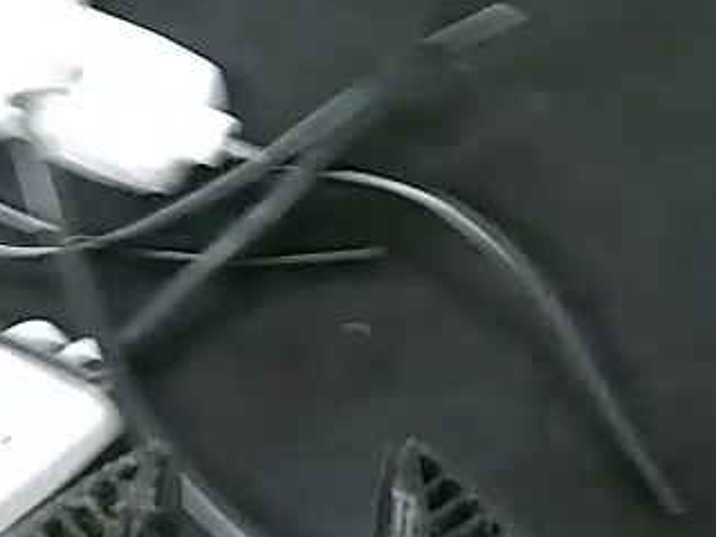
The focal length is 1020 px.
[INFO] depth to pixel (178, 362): 21 cm
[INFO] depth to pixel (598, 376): 21 cm
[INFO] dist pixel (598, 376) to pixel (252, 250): 8 cm
